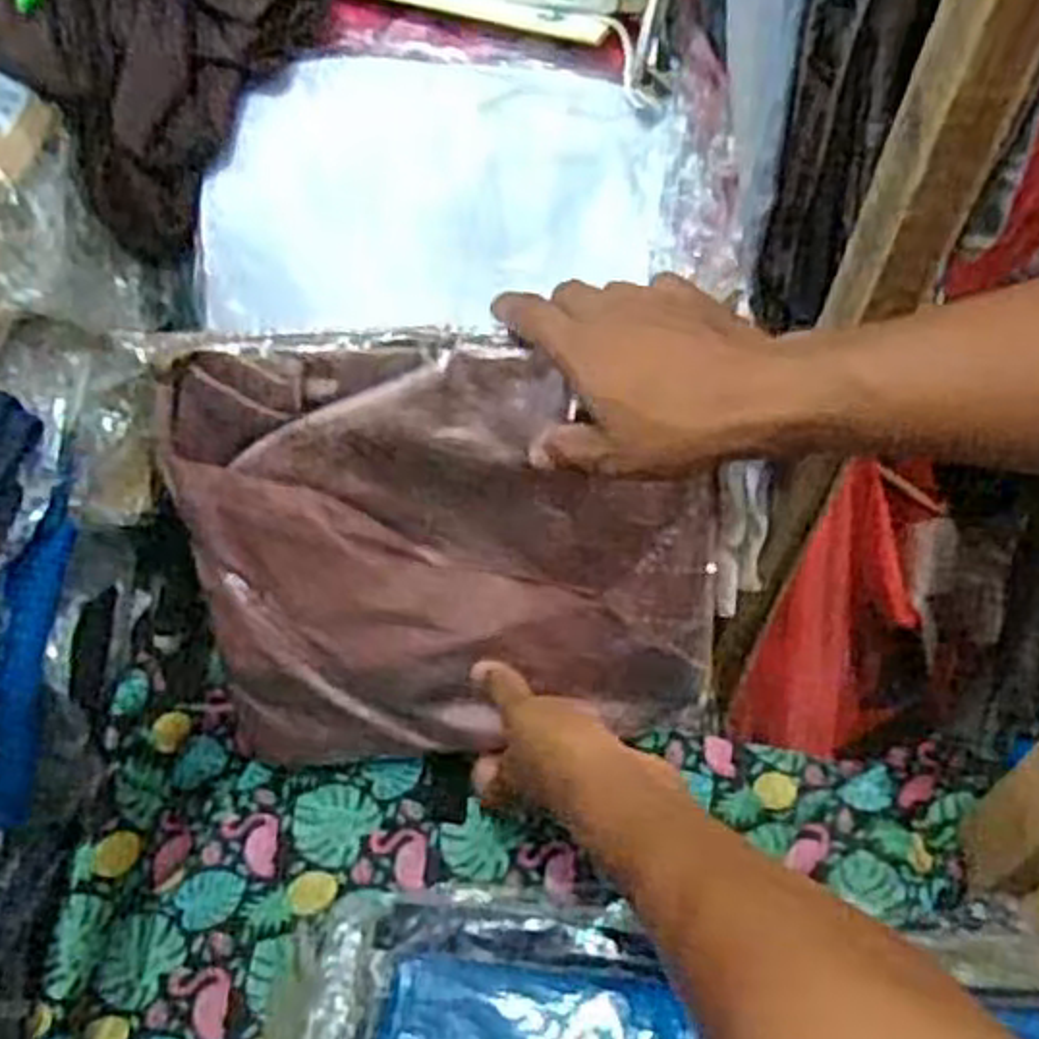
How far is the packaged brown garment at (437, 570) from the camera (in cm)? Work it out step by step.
Edge pixels: (163, 486), (718, 490)
Real size: about 29.1 cm
Size in the image = sqrt((718 - 163)^2 + (490 - 486)^2) = 555 px
Focal length: about 1220 px
Depth = focal length * real size / size in the image = 1220 * 29.1 / 555 = 64.0 cm
